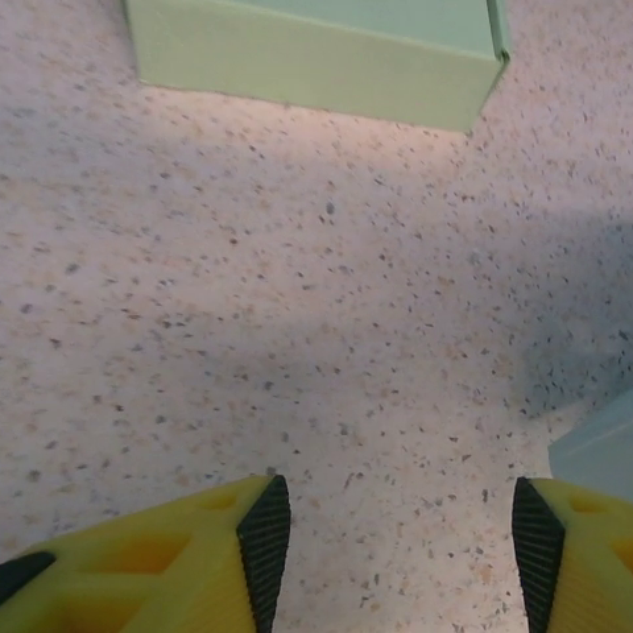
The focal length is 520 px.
Prompt: what's the in-plane offset to the green box located at (422, 62) from the tool tip's line
Response: 1 centimetre right; 7 centimetres up

Prompt: fingertips to the green box located at (422, 62), forward component along the tool axis only?
Response: 17 centimetres

